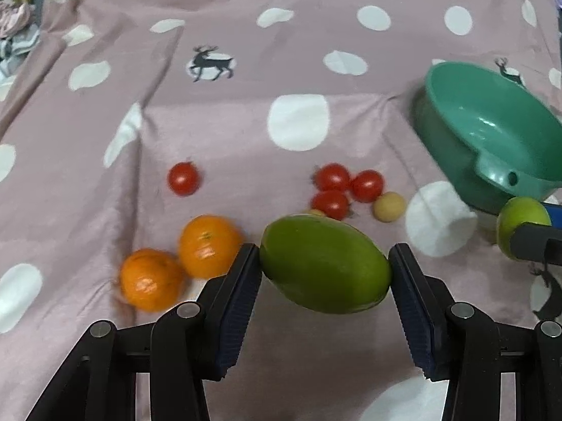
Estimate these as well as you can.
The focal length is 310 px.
how wide is the green fruit at (324, 265), more than 2 cm? True or false? True
Tell me how far it is between the cherry tomato at (367, 187) and the green bowl at (496, 141). (in centimeters) Number only. 23.6
I need the width of the cherry tomato at (367, 187). (in centimeters) Number only. 3.0
What's the overall length of the green fruit at (324, 265) (centimeters)? Number only. 4.8
Which one's further back, the cherry tomato at (367, 187) or the green bowl? green bowl
When you look at this picture and think about how far things are from the camera, which would you say is nearer, the green fruit at (324, 265) or the red tomato at (333, 201)? green fruit
